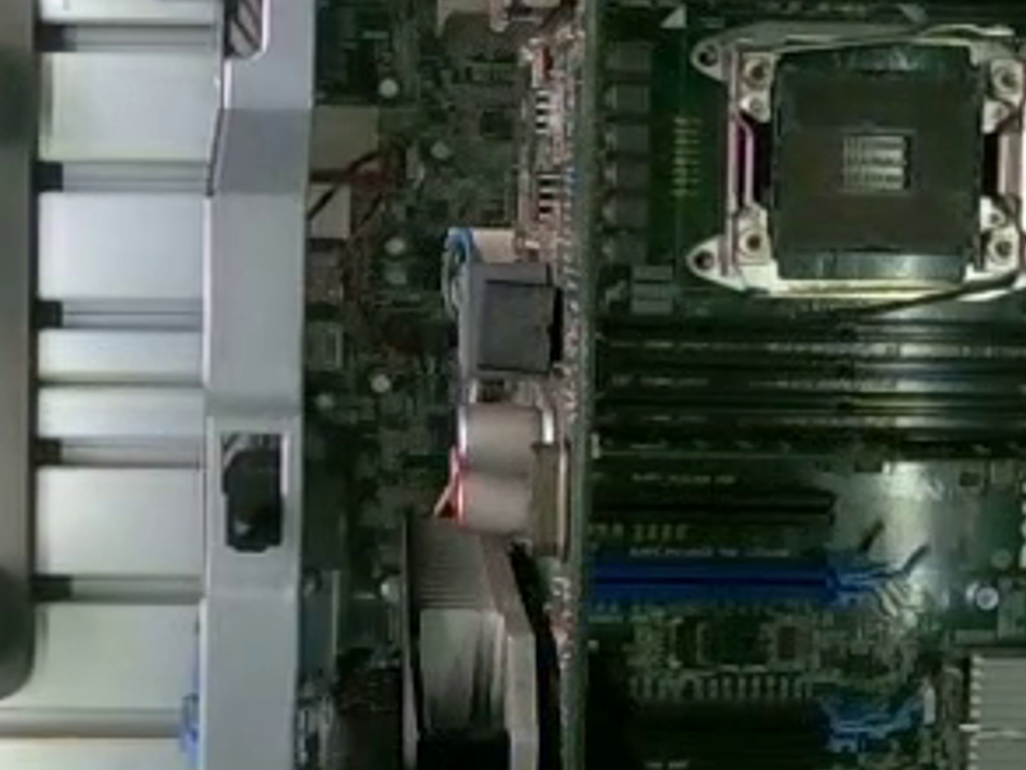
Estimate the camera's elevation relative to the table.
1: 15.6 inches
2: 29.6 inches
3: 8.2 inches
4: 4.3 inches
1

